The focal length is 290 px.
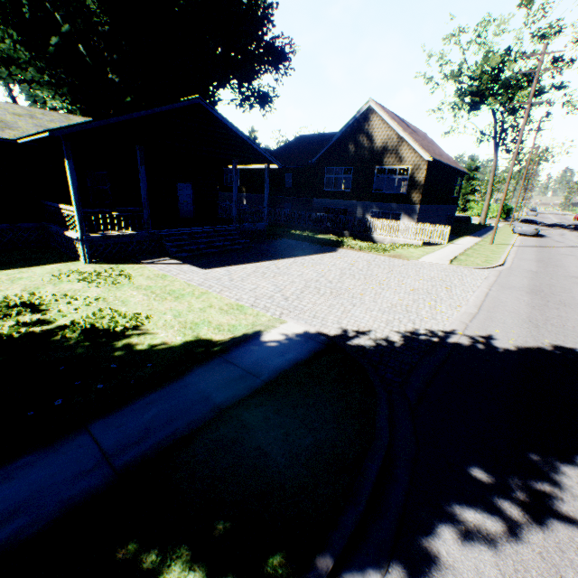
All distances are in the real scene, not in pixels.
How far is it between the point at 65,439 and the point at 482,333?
8.23 m

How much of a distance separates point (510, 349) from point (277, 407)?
5461 mm

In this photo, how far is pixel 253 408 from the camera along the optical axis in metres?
4.13

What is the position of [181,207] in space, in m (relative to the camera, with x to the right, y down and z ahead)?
(-7.10, -5.37, 19.00)

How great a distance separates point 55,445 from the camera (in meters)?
3.41

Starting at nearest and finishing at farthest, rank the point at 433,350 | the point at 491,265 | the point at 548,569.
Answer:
the point at 548,569, the point at 433,350, the point at 491,265

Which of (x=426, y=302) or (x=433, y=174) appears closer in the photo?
(x=426, y=302)

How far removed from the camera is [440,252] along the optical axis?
55.5 ft

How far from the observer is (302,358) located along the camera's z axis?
542 cm

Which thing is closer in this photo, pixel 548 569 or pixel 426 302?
pixel 548 569

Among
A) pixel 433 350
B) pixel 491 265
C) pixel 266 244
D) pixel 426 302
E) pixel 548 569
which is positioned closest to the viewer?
pixel 548 569

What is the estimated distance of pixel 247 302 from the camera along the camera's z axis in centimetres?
827

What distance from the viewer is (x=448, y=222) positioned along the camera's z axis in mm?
32469

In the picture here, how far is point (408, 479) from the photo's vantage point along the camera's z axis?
3326mm

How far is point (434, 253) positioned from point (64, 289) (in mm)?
17117

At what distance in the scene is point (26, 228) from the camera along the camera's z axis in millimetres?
13398

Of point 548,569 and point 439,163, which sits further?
point 439,163

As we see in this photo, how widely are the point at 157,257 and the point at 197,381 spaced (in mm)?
9573

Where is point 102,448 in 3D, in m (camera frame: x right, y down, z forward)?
(-2.20, 1.88, 3.41)

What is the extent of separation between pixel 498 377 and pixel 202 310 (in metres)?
6.63

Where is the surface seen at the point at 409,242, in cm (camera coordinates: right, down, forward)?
(899, -347, 2155)

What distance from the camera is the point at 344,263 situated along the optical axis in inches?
531

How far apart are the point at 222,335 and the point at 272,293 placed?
305 centimetres
